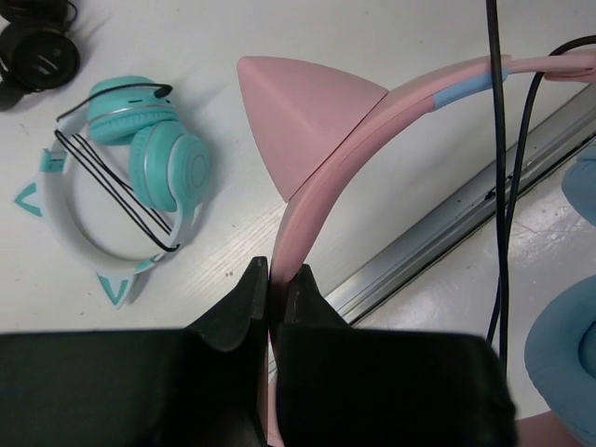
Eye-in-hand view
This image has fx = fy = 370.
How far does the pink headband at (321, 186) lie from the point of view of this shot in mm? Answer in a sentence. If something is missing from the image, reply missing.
The pink headband at (321, 186) appears at a camera distance of 113 millimeters.
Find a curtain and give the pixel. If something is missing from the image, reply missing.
missing
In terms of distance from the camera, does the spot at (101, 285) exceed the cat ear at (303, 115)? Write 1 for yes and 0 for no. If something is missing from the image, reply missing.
1
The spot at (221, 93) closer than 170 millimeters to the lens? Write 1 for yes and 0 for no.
0
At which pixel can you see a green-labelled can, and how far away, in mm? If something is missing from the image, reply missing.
missing
